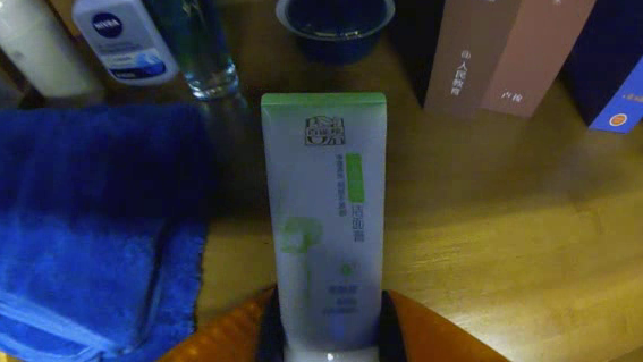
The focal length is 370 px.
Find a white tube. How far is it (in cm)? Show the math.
Pixel: (322, 125)
Endpoints: (276, 250), (381, 250)
Apparent size = 381 - 276 = 105 px
Actual size ≈ 3.3 cm
Distance = focal length × actual size / apparent size = 370 × 3.3 / 105 = 11.6 cm
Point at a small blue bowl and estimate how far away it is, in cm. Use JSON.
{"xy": [338, 8], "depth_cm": 21.1}
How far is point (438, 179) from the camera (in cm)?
20.2
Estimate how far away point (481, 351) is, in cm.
8.6
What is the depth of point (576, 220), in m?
0.18
